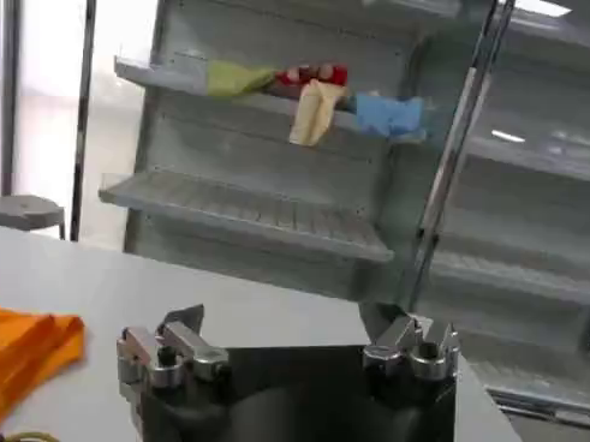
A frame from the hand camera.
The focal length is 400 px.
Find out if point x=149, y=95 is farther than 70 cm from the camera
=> yep
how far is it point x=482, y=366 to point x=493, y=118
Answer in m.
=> Best guess: 0.880 m.
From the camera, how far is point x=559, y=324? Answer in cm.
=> Its depth is about 164.2 cm.
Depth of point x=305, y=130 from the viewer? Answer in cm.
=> It's roughly 110.9 cm from the lens.
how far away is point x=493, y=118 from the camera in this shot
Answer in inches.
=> Approximately 57.4 in.
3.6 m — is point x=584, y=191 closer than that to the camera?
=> yep
